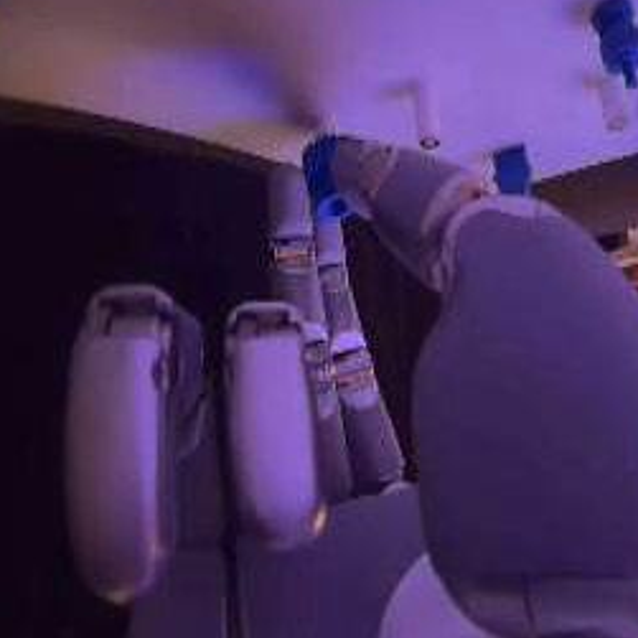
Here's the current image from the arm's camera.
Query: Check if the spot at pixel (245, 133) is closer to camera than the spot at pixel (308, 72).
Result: no
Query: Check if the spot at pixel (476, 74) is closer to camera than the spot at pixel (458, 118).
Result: yes
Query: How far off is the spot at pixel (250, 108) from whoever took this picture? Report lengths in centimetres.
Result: 11.6
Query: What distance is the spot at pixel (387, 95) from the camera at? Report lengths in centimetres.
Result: 11.2
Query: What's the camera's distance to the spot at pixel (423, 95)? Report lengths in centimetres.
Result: 10.6
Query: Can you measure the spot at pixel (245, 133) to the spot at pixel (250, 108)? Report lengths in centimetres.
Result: 1.7
